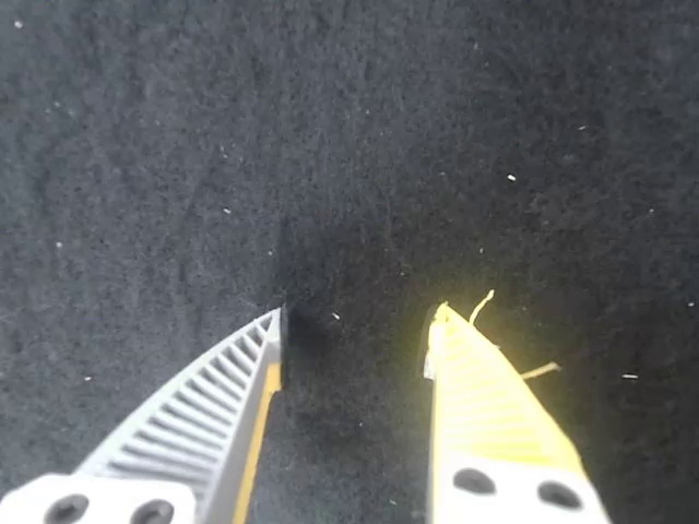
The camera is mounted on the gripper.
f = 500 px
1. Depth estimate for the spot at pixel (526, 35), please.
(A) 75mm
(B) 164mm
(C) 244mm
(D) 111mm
D
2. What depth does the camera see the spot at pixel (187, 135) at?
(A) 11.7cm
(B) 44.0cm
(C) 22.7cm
A
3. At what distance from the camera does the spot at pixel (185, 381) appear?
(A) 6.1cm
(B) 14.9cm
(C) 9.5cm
C
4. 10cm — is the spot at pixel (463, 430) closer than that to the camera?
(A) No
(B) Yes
B
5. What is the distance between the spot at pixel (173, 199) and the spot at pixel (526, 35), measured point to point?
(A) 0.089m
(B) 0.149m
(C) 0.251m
A
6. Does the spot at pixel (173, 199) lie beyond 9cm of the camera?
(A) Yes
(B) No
A
